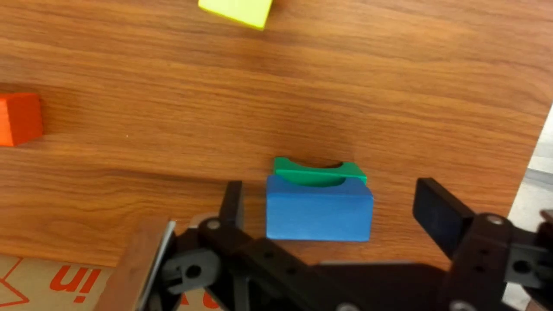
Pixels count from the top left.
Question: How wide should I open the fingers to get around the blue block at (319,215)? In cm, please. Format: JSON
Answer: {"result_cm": 3.4}

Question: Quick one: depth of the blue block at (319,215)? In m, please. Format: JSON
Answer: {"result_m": 0.195}

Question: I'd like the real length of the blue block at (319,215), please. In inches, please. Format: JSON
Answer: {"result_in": 2.5}

